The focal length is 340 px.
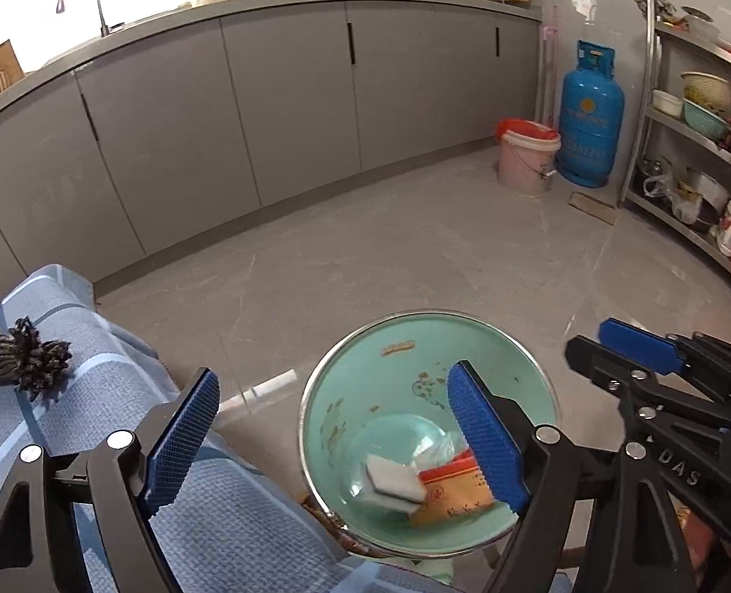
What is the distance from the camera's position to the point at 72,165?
635 mm

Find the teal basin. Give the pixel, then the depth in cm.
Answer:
(362, 375), 34.6 cm

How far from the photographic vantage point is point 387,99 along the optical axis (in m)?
1.093

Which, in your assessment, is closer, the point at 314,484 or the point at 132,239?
the point at 314,484

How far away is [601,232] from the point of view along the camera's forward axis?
3.526ft

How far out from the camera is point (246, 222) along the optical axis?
1098 millimetres

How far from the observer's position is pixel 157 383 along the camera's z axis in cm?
20.9

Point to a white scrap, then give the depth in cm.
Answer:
(393, 481), 27.6 cm

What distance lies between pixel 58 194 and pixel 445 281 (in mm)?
1135

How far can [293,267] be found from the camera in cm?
99.5

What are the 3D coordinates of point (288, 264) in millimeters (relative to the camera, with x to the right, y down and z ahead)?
(-228, -93, 1000)

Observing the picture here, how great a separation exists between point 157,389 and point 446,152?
1.499 m

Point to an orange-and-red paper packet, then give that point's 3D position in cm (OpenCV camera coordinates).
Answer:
(452, 495), at (8.4, 18.4, 27.6)

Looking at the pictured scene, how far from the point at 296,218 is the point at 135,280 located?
60.9cm

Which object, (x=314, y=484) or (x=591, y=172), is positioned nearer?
(x=314, y=484)

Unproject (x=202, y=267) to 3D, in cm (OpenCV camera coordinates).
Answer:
(-51.8, -8.8, 100.9)

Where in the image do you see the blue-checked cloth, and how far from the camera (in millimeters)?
(234, 537), 114 millimeters

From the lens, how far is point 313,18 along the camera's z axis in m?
0.773

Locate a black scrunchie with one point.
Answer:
[22,355]

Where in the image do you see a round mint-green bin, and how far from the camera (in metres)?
(390, 381), 0.395 metres

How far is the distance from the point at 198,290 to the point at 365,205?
2.124ft

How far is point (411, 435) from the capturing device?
448 millimetres

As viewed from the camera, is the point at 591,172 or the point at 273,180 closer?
the point at 273,180
